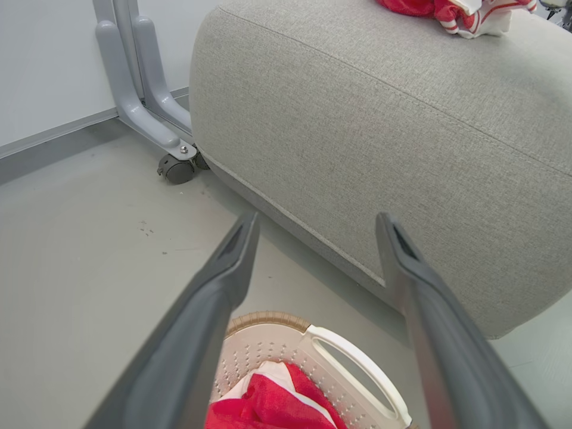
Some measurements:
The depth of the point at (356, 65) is 285 mm.
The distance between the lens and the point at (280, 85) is 324 mm.
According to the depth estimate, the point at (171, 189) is 572 mm from the camera.
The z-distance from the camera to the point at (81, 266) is 449 mm.
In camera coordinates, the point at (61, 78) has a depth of 495 mm.
